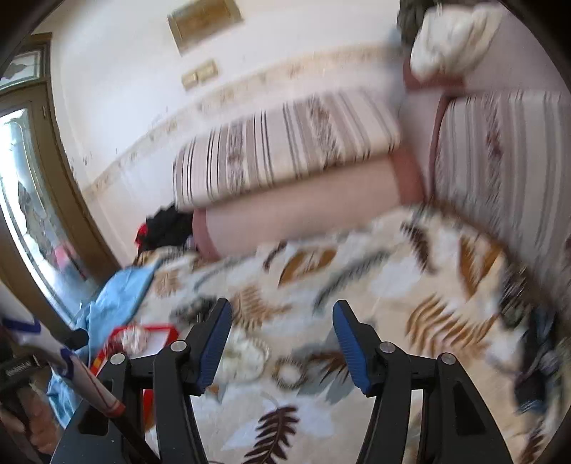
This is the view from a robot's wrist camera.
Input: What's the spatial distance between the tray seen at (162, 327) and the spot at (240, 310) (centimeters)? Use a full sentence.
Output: The distance separating the tray seen at (162, 327) and the spot at (240, 310) is roughly 20.9 cm.
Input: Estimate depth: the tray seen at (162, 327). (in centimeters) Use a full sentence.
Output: The camera depth at the tray seen at (162, 327) is 46.0 cm.
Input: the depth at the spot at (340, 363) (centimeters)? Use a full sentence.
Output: By my estimate, the spot at (340, 363) is 29.4 cm from the camera.
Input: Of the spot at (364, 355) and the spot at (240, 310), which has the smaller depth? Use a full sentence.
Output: Comparing how far the spot at (364, 355) and the spot at (240, 310) are from the camera, the nearer is the spot at (364, 355).
